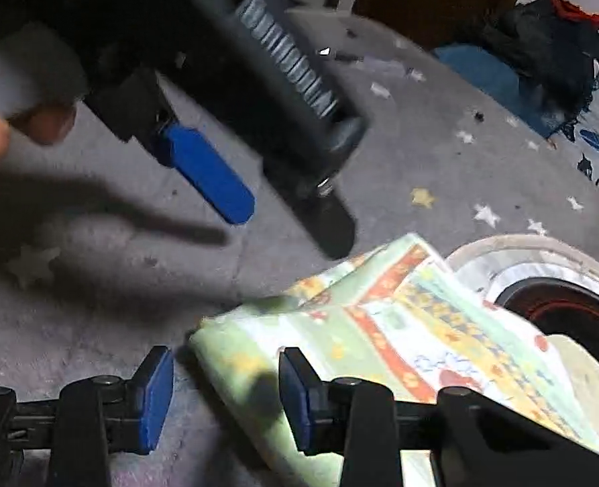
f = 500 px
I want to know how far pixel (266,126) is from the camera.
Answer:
I'd estimate 13.6 centimeters.
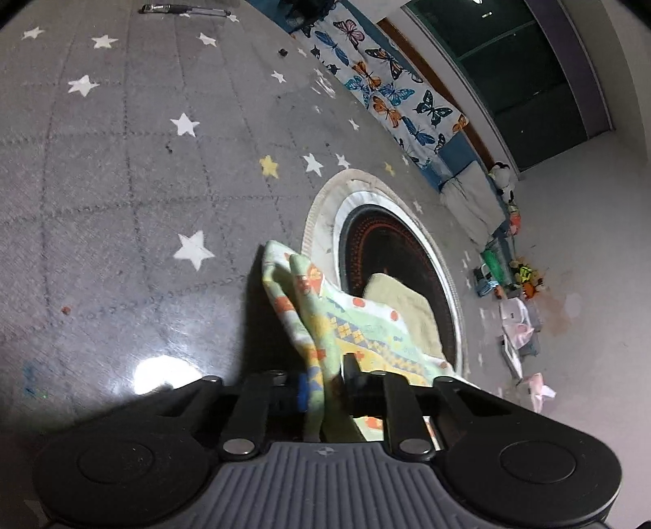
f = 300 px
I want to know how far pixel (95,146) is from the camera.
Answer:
I'd estimate 12.4 centimeters.
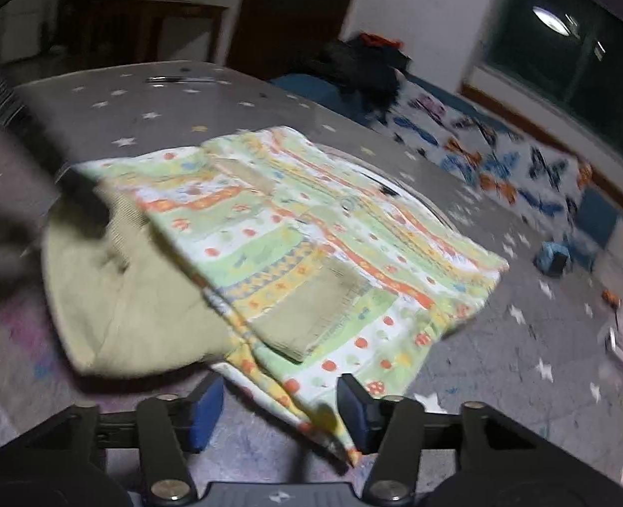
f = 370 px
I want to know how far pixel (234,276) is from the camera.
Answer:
I'd estimate 22.6 centimeters.
